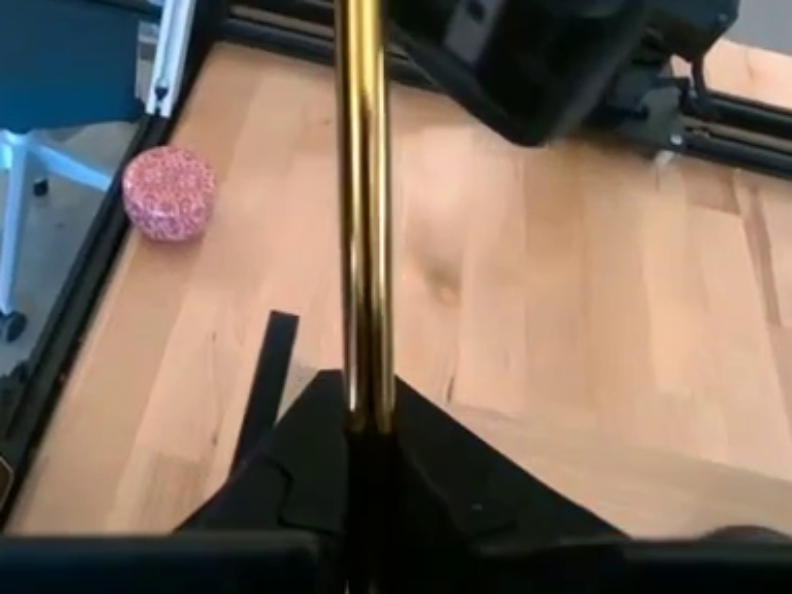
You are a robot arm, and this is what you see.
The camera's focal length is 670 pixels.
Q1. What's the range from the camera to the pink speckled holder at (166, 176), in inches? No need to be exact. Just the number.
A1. 18

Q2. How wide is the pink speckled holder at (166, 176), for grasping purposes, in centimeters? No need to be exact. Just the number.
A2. 6

